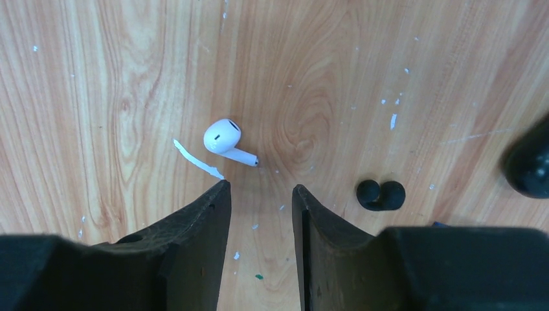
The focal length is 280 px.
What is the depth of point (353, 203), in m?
0.170
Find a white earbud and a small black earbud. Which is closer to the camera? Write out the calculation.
White earbud: at (222, 135), depth ≈ 13.8 cm
Small black earbud: at (378, 197), depth ≈ 16.3 cm
Comparison: 13.8 < 16.3
Closer to the camera: white earbud
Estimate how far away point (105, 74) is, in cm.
12.7
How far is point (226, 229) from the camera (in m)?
0.133
